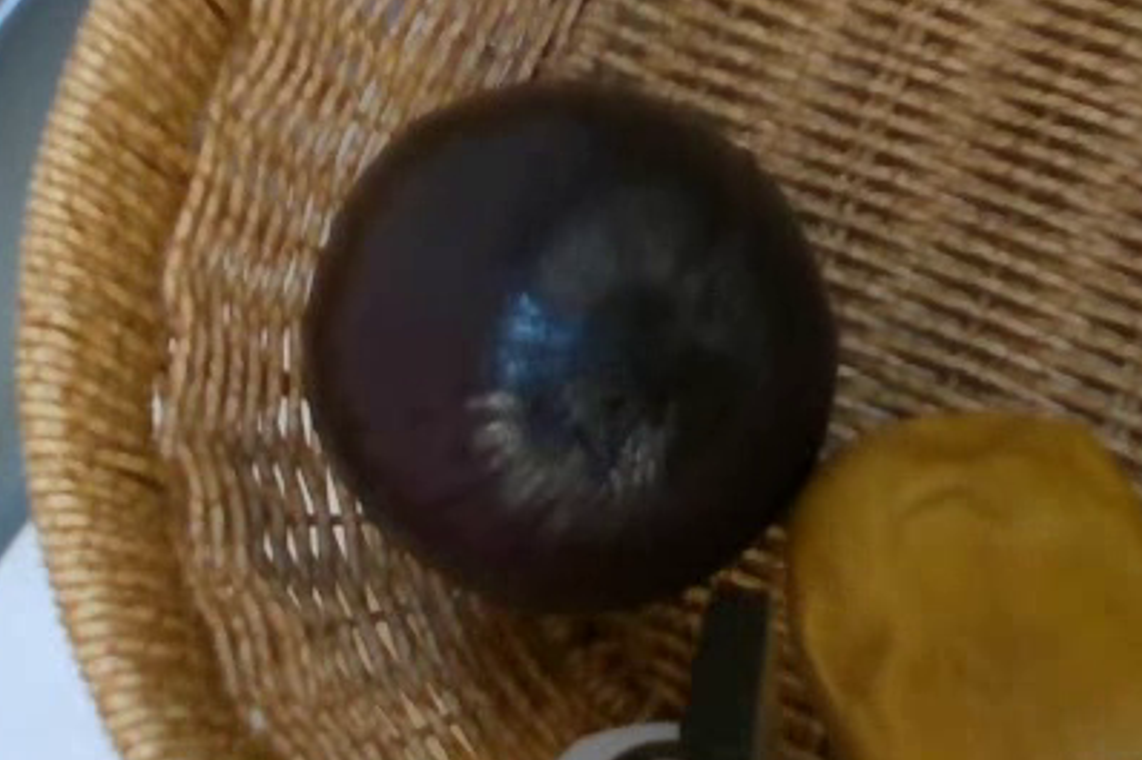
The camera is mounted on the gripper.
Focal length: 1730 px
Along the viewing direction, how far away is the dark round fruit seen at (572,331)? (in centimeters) 24.0
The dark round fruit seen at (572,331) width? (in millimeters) 76
